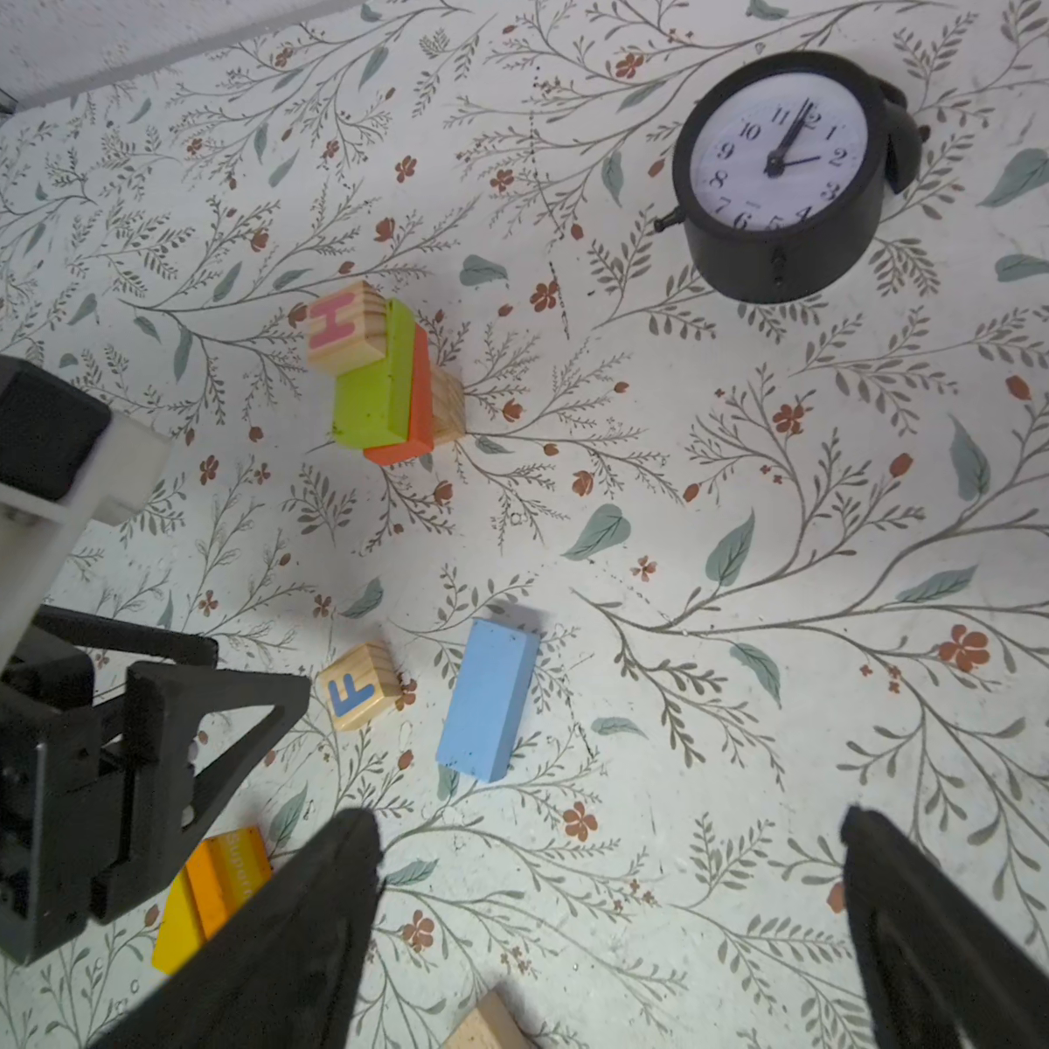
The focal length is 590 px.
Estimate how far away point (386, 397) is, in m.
0.25
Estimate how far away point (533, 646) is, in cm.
26.3
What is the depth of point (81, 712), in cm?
15.7
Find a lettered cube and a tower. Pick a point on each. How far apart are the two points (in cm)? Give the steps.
Lettered cube: at (360, 687), depth: about 27.8 cm
Tower: at (385, 381), depth: about 25.4 cm
Gap across the image: about 13.2 cm
Depth gap = 27.8 - 25.4 = 2.4 cm
Total distance = sqrt(gap across the image^2 + depth gap^2) = sqrt(13.2^2 + 2.4^2) = 13.4 cm
